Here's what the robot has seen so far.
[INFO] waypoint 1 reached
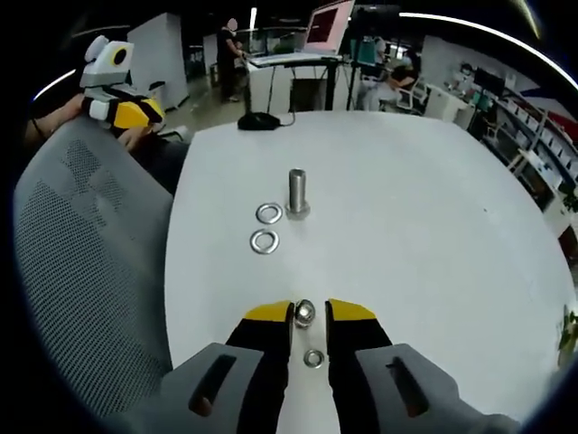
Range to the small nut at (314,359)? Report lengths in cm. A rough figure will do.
14
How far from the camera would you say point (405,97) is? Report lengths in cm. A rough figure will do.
175
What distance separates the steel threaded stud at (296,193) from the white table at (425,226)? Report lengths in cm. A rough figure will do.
20
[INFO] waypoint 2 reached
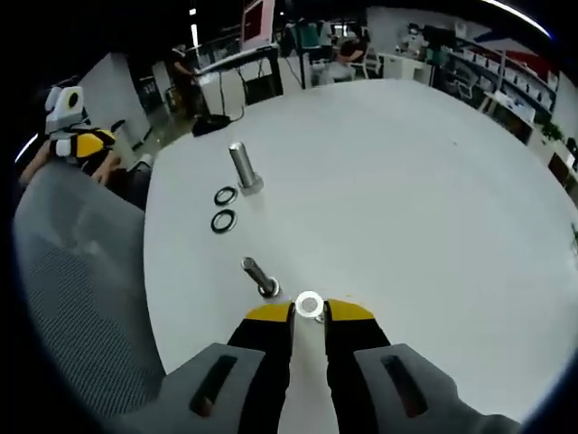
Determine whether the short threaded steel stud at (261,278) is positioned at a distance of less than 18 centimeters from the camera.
yep
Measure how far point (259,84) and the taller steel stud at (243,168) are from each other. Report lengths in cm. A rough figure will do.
202
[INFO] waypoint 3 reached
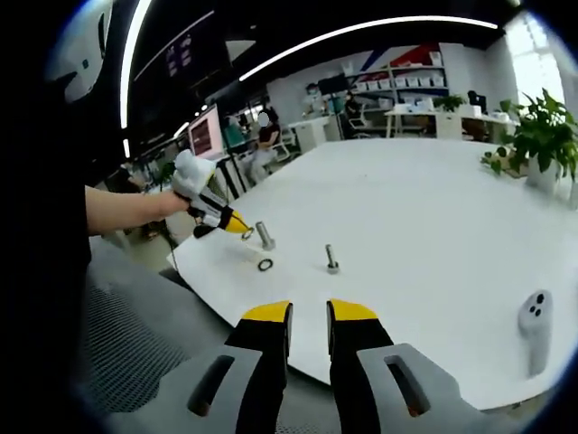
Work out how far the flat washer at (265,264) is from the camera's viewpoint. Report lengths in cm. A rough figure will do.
39
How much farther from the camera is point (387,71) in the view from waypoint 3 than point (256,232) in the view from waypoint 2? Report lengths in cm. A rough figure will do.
354
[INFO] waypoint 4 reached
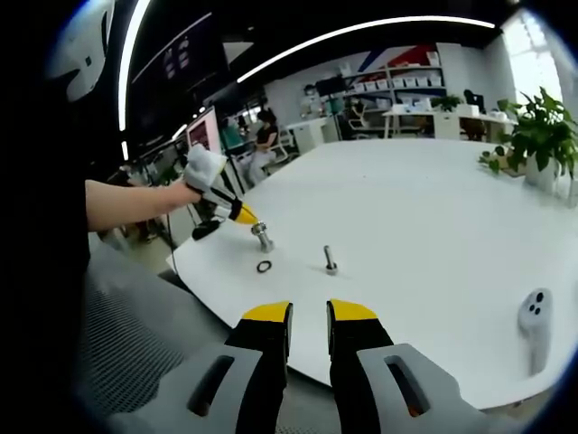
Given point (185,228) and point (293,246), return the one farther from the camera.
point (185,228)
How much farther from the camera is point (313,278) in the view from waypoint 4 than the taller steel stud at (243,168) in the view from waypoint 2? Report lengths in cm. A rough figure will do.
11
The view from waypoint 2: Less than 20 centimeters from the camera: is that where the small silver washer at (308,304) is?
yep
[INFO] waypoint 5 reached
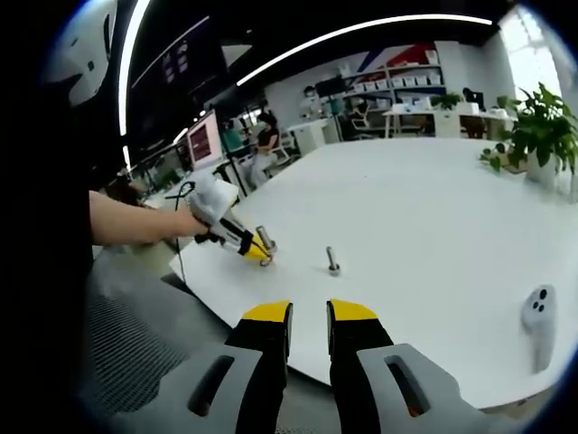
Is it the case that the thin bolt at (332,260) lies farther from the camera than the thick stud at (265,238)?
nope
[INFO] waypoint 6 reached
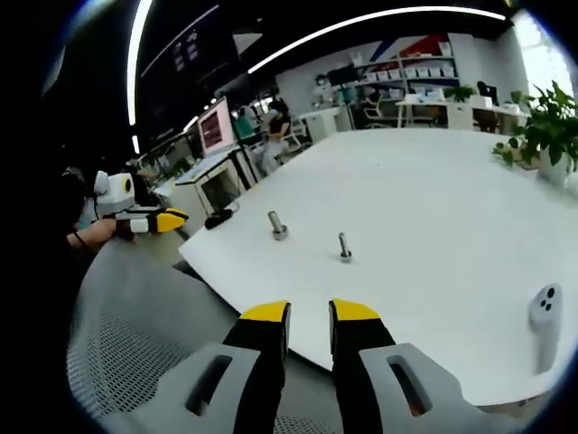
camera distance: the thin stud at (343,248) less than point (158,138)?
yep
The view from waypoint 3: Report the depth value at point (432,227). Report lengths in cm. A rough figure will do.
34
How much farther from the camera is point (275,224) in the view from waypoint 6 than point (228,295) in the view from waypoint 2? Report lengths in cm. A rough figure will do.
26
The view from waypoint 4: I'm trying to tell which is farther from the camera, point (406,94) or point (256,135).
point (406,94)
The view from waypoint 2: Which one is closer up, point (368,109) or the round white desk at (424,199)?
round white desk at (424,199)
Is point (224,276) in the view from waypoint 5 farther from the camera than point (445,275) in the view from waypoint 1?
yep
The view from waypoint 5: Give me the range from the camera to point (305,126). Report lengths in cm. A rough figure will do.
352
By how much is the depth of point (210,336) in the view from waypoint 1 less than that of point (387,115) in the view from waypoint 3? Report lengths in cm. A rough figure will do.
245
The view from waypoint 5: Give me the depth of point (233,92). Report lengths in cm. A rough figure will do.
166
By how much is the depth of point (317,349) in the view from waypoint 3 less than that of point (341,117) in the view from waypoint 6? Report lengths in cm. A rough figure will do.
366
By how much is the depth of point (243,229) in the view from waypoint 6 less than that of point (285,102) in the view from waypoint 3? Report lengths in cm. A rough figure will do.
482
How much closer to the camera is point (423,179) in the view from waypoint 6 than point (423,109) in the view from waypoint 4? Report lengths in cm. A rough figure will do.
185
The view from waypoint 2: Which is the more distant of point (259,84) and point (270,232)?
point (259,84)
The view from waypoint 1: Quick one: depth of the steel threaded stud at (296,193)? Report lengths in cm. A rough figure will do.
23
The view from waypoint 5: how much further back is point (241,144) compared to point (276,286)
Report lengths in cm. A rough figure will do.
166
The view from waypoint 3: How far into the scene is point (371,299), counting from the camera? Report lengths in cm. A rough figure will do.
26
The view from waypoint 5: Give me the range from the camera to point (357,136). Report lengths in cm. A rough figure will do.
449
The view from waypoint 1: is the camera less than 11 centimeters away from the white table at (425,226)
nope
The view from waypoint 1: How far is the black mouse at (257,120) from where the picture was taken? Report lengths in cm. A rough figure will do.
42
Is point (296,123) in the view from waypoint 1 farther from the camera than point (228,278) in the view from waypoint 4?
yep
